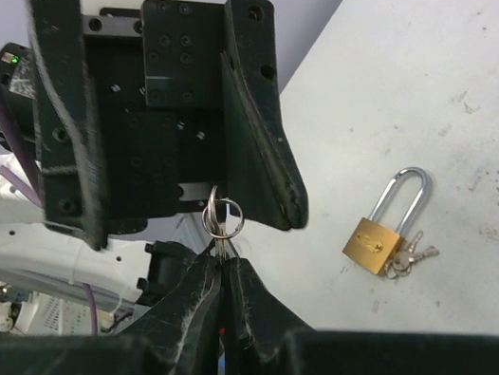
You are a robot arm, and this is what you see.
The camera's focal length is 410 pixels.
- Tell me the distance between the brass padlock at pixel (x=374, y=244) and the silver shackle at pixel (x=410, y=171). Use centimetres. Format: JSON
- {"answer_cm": 8.8}
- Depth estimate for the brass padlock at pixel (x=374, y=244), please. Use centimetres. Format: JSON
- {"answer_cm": 42.0}
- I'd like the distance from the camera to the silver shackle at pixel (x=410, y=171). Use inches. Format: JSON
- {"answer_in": 17.0}
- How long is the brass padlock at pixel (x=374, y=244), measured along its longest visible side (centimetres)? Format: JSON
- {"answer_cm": 11.8}
